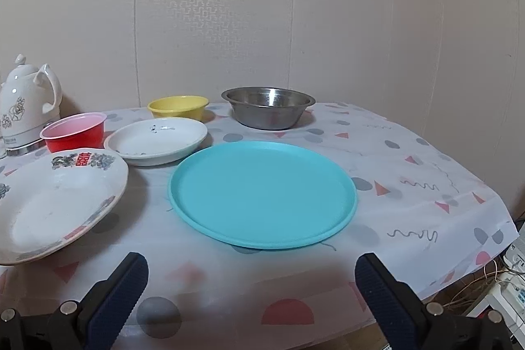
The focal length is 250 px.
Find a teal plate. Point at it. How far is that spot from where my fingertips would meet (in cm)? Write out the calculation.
Where the fingertips would meet: at (253, 248), depth ≈ 12.9 cm
Teal plate: at (263, 195), depth ≈ 26.4 cm
Forward = object depth - fingertip depth = 26.4 - 12.9 = 13.5 cm
Right of the fingertips ≈ 1.1 cm
Down from the fingertips ≈ -1.9 cm
Distance = √(forward² + right² + down²) = √(13.5² + 1.1² + (-1.9)²) = 13.7 cm
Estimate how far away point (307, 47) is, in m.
0.612
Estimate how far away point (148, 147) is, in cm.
35.8
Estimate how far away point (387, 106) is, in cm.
80.8
